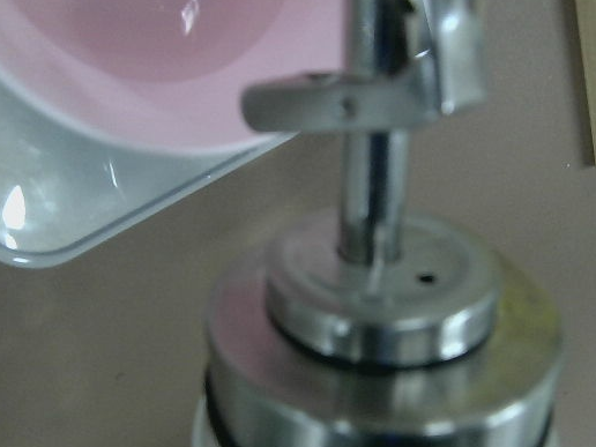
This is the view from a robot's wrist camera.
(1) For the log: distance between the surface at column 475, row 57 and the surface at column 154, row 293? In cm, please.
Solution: 19.5 cm
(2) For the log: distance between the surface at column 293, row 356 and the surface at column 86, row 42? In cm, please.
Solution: 10.1 cm
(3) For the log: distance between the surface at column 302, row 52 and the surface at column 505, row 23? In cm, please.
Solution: 17.9 cm
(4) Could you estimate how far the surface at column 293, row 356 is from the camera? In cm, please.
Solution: 10.3 cm
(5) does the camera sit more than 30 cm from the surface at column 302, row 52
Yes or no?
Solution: no
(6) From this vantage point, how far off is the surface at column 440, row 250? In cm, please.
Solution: 11.9 cm
